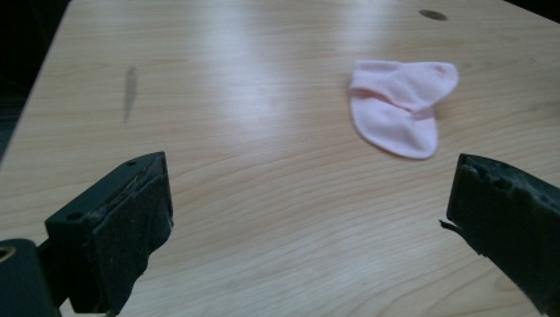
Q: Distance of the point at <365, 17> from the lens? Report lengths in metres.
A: 0.44 m
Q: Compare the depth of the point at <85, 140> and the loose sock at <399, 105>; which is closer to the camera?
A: the point at <85, 140>
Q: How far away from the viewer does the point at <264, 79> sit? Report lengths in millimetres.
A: 281 mm
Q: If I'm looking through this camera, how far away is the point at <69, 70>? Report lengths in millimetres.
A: 256 mm
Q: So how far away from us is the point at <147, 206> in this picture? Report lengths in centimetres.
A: 7 cm
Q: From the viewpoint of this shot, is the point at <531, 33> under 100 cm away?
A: yes
